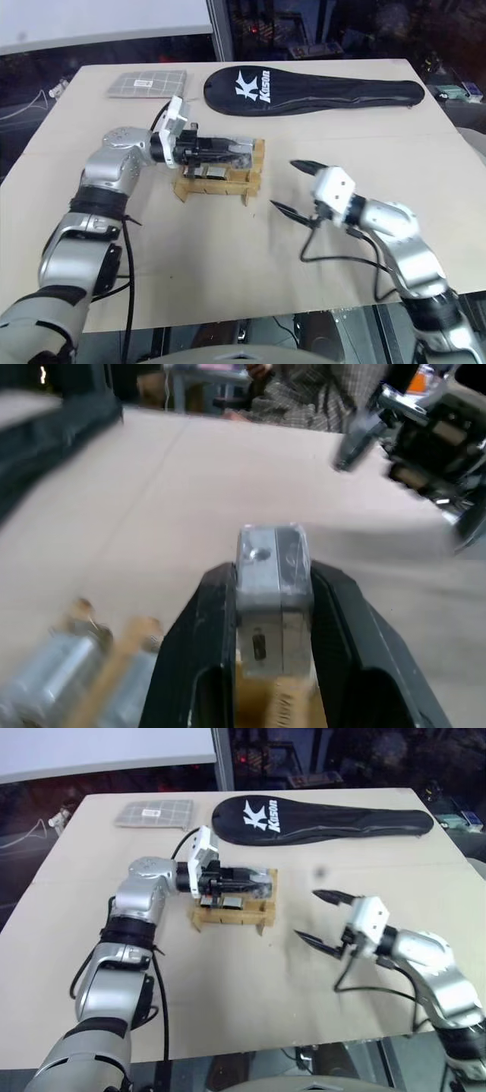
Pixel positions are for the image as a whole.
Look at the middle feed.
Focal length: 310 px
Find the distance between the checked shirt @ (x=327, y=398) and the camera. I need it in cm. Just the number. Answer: 92.2
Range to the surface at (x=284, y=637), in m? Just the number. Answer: 0.090
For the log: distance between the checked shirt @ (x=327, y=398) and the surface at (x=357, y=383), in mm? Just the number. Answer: 106
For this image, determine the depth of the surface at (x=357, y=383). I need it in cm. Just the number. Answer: 92.8
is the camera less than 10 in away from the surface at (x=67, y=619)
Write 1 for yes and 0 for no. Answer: 1
